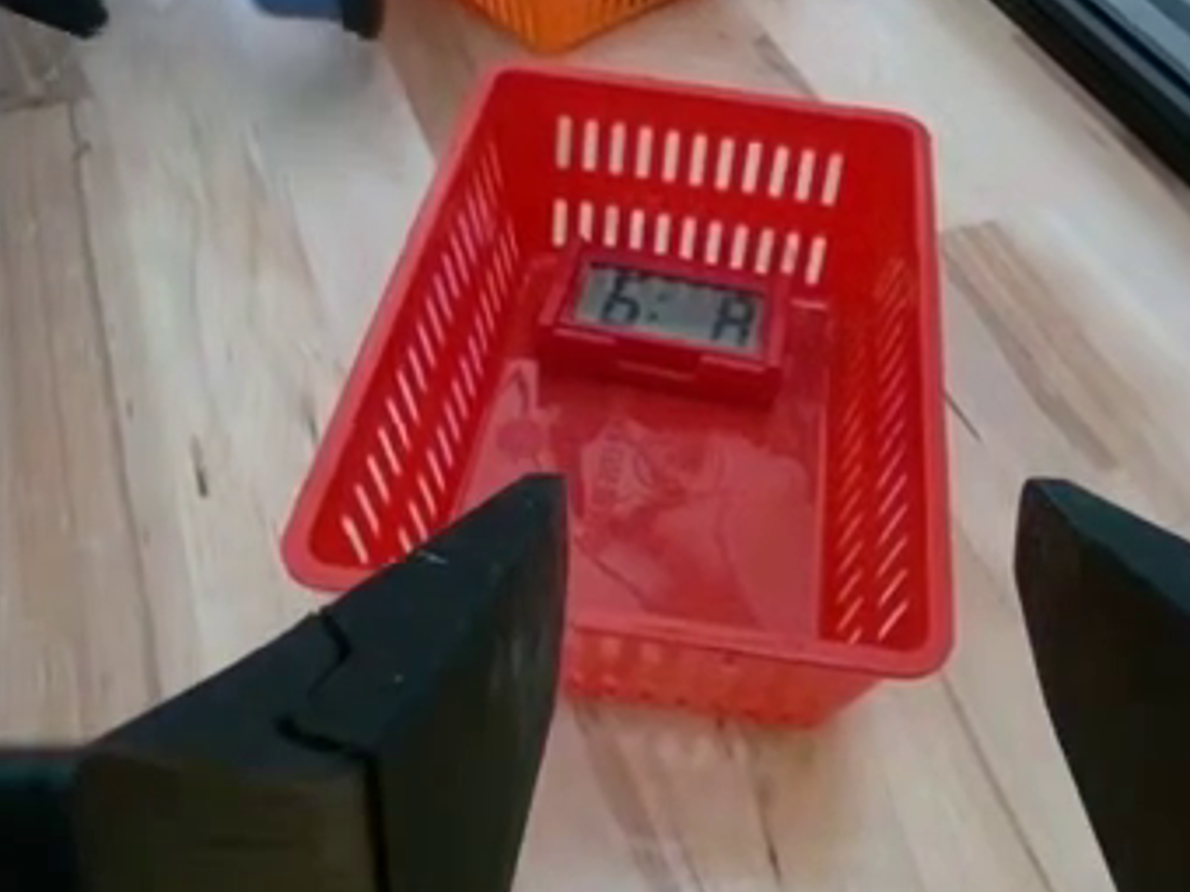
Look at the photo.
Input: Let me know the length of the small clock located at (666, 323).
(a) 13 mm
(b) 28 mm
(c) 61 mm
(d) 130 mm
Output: (c) 61 mm
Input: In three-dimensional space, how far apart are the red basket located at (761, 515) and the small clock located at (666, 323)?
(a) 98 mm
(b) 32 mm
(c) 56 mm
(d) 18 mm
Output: (c) 56 mm
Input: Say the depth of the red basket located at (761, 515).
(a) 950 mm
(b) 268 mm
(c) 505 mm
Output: (b) 268 mm
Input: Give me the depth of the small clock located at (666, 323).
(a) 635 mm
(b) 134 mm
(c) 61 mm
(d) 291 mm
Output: (d) 291 mm
